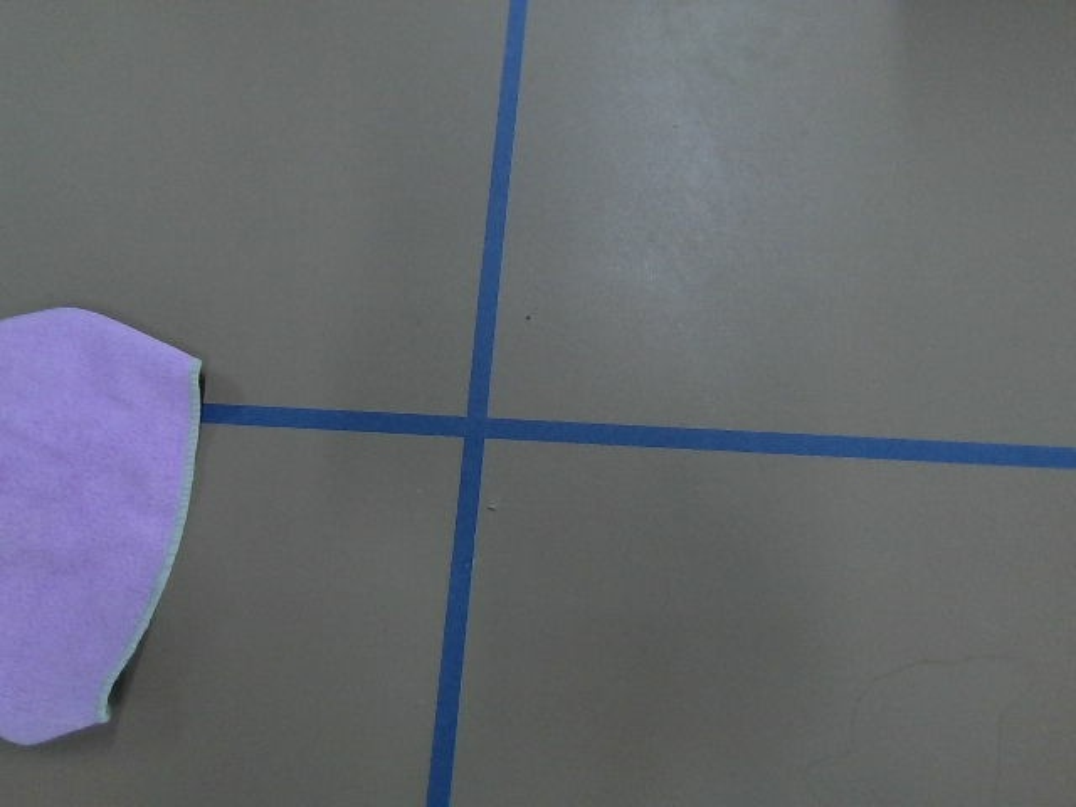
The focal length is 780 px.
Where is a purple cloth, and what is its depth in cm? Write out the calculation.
Pixel: (98, 399)
Edge pixels: (100, 316), (100, 722)
Size in the image = 722 − 316 = 406 px
Actual size ≈ 18.6 cm
Depth = focal length × actual size / size in the image = 780 × 18.6 / 406 = 35.7 cm
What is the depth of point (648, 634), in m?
0.343
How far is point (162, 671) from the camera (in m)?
0.350
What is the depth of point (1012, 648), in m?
0.332
